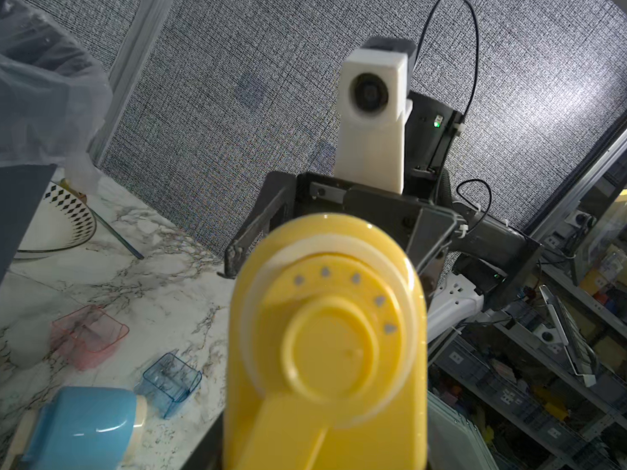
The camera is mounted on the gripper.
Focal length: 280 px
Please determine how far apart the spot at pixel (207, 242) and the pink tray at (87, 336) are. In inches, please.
My estimate is 16.9 inches.
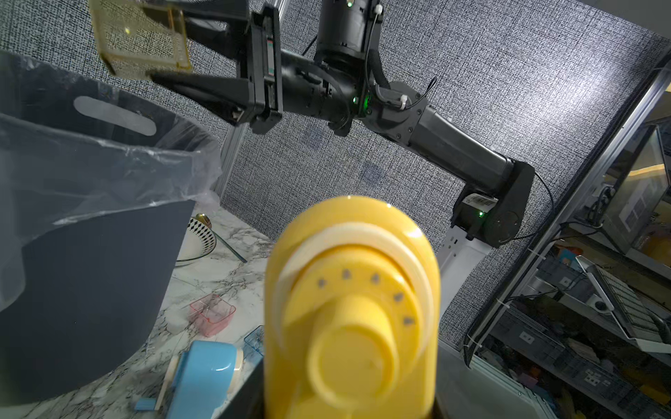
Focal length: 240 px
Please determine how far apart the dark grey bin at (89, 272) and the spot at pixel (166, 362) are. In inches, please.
My estimate is 8.0 inches.
